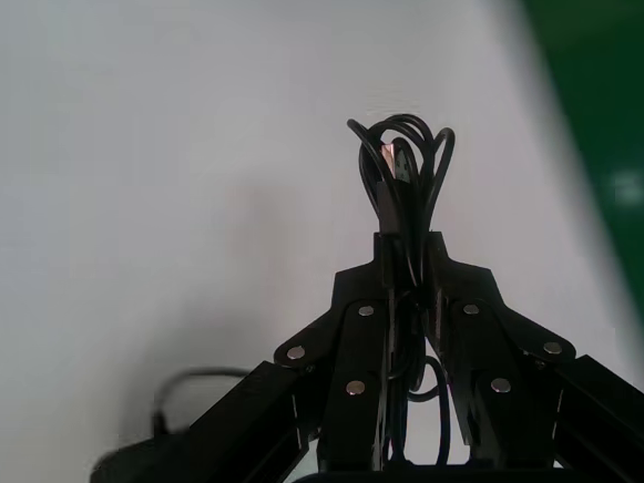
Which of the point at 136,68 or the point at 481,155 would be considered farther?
the point at 481,155

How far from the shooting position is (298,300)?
0.258m

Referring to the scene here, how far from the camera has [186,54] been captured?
9.29 inches

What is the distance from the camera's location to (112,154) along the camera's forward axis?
0.222m

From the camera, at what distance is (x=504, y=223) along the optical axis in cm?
32.6

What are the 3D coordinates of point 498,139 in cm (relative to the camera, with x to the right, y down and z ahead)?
(12.3, -7.2, 32.6)

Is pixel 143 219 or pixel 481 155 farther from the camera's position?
pixel 481 155

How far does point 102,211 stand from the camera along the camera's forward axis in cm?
21.9

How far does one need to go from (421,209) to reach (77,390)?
0.165 meters

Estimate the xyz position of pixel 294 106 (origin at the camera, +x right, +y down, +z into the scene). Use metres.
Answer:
(-0.014, -0.071, 0.259)

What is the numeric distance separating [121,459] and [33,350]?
5.8 cm

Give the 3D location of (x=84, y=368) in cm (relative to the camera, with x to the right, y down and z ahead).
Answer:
(-9.9, 5.3, 21.5)

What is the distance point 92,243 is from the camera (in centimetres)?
21.7

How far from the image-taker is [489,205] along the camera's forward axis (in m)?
0.320

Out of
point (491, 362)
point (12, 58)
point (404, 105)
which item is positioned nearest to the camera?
point (491, 362)

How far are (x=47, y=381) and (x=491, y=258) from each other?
0.844ft

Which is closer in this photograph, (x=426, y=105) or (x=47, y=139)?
(x=47, y=139)

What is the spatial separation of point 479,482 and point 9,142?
0.705ft

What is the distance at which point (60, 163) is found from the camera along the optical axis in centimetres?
21.3

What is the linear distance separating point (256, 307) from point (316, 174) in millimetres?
77

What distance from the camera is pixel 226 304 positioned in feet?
0.794

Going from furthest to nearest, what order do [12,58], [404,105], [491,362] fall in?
[404,105] → [12,58] → [491,362]
